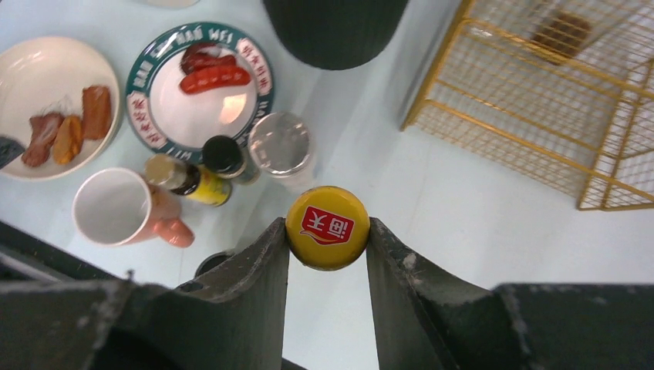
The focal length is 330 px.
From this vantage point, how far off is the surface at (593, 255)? I'd estimate 0.422m.
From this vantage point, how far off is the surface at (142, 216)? I'd estimate 0.427m.
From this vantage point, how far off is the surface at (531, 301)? I'd estimate 0.034m.
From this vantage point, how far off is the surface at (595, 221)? I'd estimate 0.428m.
